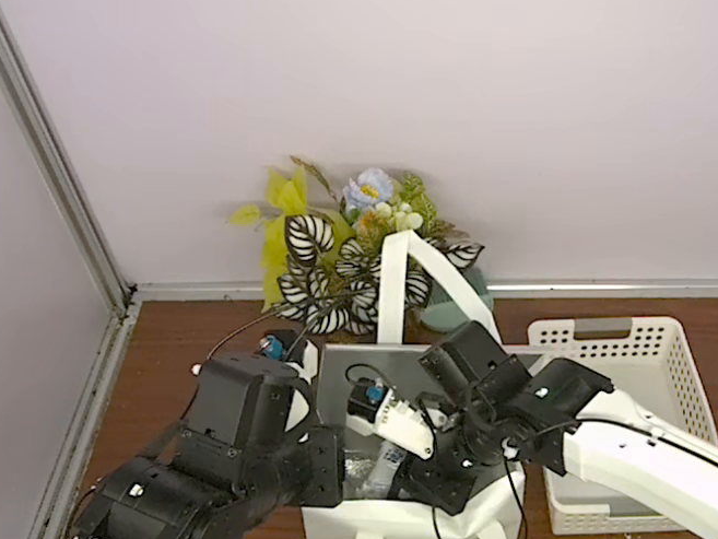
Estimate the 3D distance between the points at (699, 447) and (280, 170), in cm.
74.9
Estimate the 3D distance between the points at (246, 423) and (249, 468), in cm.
5.1
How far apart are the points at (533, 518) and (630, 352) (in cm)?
29.3
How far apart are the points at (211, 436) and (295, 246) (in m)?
0.417
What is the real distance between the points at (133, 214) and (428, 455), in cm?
69.5
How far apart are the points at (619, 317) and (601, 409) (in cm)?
53.3
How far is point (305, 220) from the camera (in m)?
0.910
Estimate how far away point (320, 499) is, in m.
0.657
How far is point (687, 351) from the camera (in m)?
1.051
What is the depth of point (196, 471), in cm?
54.3
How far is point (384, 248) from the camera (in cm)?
77.7
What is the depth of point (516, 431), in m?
0.606
